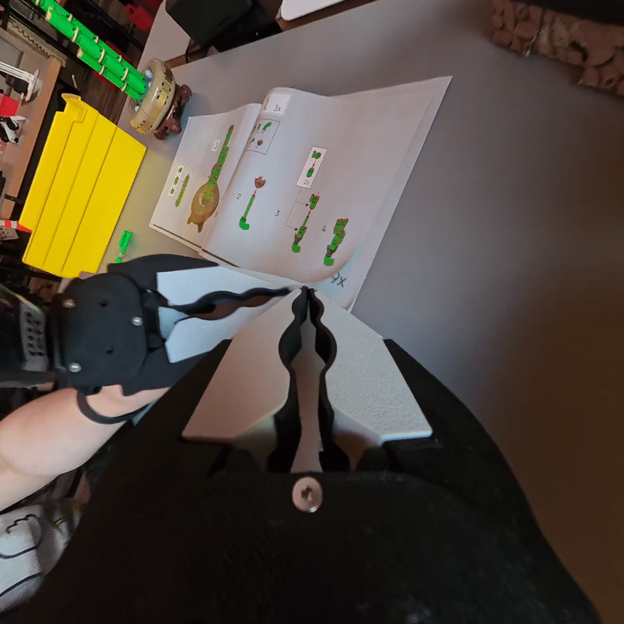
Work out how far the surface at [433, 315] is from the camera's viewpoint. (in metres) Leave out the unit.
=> 0.155
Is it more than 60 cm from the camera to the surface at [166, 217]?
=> Nope
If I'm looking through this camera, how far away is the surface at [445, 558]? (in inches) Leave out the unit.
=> 1.7
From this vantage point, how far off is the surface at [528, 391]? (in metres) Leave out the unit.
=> 0.125
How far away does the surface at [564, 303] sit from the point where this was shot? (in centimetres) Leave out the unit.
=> 12.3
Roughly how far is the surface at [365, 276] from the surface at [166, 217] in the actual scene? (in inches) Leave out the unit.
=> 13.4
